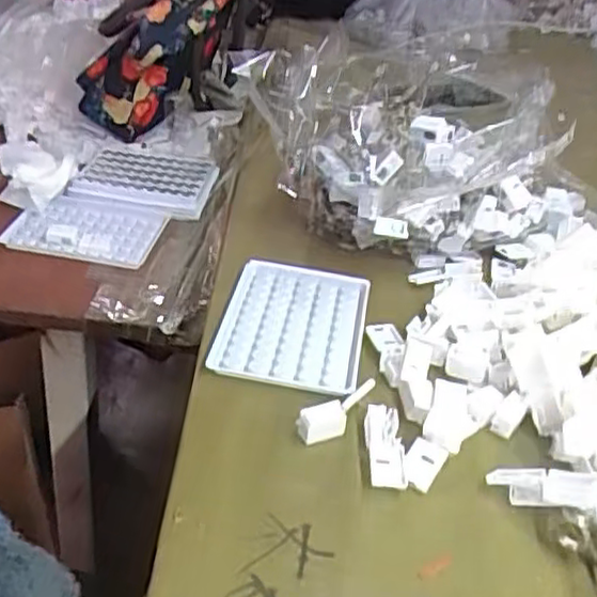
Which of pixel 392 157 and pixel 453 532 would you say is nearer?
pixel 453 532

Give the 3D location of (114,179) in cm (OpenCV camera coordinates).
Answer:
(-17.9, -11.6, 72.0)

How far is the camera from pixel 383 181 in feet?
1.773

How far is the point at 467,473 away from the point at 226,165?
0.426m

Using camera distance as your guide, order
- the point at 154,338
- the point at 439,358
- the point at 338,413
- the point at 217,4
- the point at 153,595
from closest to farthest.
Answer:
1. the point at 153,595
2. the point at 338,413
3. the point at 439,358
4. the point at 154,338
5. the point at 217,4

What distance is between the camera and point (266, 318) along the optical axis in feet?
1.873

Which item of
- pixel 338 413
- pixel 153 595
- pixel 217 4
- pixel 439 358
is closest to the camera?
pixel 153 595

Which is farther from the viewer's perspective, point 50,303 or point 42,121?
point 42,121

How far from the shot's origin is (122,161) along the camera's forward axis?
0.759 metres

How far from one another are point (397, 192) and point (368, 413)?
162 millimetres

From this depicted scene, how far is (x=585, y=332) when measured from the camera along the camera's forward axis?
1.518 ft

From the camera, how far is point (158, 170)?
75.6cm

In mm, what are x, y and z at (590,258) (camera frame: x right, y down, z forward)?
(195, -27, 508)

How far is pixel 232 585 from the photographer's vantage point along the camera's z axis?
354mm

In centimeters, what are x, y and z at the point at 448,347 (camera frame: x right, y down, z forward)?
(9.6, 3.1, 48.7)

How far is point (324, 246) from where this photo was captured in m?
0.616

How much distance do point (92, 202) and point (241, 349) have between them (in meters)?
0.222

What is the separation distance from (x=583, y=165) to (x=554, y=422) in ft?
1.432

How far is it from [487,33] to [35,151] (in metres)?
0.662

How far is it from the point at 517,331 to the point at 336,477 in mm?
156

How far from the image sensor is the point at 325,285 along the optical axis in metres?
0.552

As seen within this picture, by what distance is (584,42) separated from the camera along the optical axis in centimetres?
110.5

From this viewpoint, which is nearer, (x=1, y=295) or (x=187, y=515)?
(x=187, y=515)
